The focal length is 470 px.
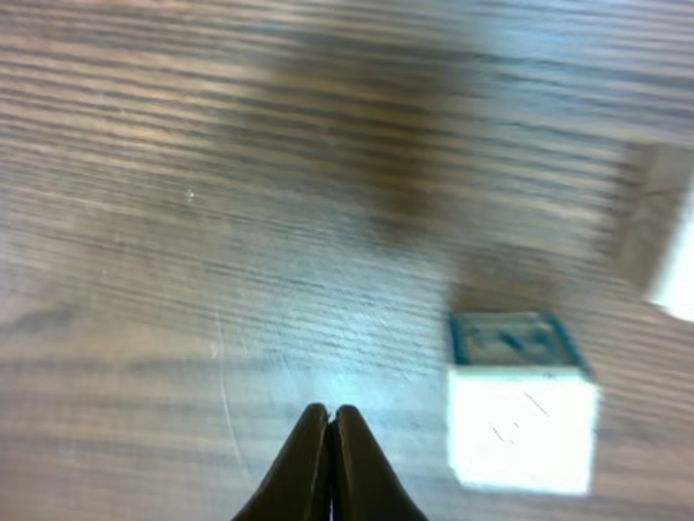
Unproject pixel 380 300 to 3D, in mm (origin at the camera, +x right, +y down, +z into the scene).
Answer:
(9, 11, 134)

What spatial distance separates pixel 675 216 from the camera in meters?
0.090

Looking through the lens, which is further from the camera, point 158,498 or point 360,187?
point 158,498

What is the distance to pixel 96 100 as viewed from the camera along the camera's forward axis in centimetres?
12.6

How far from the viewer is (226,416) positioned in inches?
6.14

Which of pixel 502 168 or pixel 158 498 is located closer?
pixel 502 168

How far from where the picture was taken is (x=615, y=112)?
109mm

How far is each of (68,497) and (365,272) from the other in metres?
0.156

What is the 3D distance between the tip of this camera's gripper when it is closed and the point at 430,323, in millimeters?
50

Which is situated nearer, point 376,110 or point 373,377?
point 376,110

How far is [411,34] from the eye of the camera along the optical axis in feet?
0.359

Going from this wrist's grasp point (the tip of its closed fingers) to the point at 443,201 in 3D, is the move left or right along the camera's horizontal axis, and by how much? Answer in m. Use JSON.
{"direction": "right", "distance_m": 0.028}

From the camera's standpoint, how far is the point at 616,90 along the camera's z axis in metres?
0.108

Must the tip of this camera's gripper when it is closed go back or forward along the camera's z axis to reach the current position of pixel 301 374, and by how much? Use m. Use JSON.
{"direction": "forward", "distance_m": 0.051}

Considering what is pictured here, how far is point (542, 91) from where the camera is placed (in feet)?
0.360

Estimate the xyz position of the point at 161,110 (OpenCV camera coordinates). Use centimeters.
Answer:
(-5.0, -4.0, 12.4)

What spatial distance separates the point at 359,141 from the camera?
119 mm

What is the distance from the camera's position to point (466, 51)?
0.359 feet

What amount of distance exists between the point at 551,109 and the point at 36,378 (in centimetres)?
18.5

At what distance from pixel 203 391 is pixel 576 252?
12.0 centimetres

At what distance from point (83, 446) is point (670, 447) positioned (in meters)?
0.195

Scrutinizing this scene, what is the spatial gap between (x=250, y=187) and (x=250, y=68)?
0.030 meters

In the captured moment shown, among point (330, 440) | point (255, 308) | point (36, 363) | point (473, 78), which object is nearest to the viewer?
point (330, 440)

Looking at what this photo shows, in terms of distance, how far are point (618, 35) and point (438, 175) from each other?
0.159 ft

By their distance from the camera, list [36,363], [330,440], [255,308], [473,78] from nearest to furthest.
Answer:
1. [330,440]
2. [473,78]
3. [255,308]
4. [36,363]

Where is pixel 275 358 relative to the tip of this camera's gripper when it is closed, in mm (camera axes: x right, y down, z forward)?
(-19, -4, 51)

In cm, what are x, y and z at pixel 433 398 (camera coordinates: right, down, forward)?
(2.6, 4.1, 14.2)
